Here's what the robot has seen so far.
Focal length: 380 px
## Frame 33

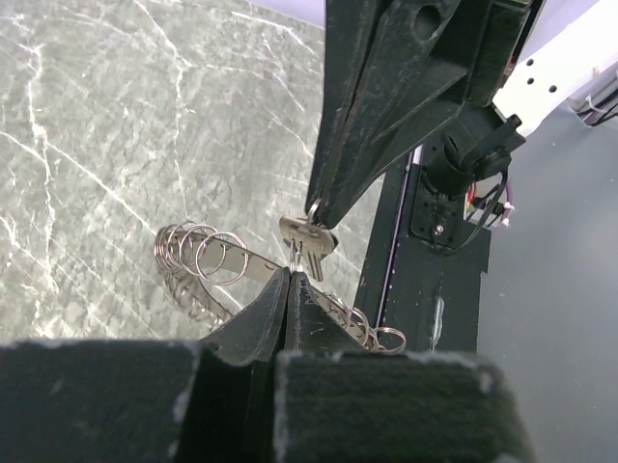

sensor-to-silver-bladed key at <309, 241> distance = 15.4 cm
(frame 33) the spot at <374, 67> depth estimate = 11.5 cm
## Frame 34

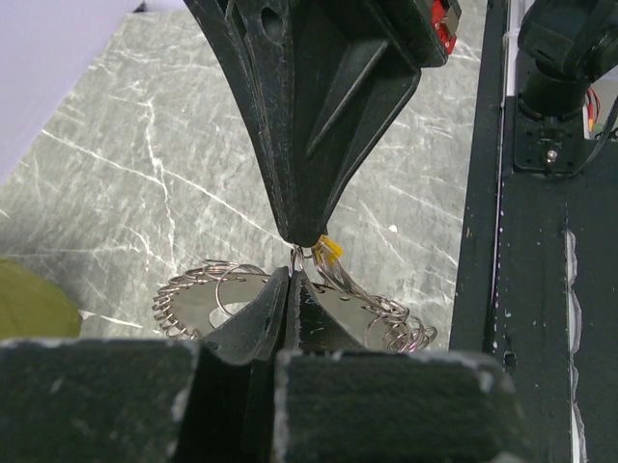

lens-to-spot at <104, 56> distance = 73.1 cm
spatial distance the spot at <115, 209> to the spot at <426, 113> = 44.8 cm
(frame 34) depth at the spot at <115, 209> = 53.3 cm
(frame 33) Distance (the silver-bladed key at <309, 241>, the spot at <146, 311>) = 30.3 cm
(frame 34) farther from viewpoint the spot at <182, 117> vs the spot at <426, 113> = The spot at <182, 117>
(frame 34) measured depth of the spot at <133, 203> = 53.2 cm
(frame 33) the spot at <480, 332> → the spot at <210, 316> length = 31.4 cm
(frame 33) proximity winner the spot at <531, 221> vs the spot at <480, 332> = The spot at <480, 332>
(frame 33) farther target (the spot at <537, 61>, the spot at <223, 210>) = The spot at <223, 210>
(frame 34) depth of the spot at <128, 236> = 50.5 cm
